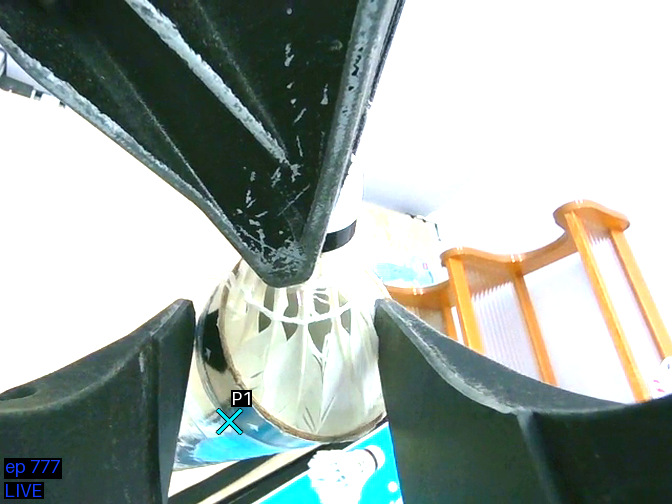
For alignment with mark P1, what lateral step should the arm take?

17 mm left.

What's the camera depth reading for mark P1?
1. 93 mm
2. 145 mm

2

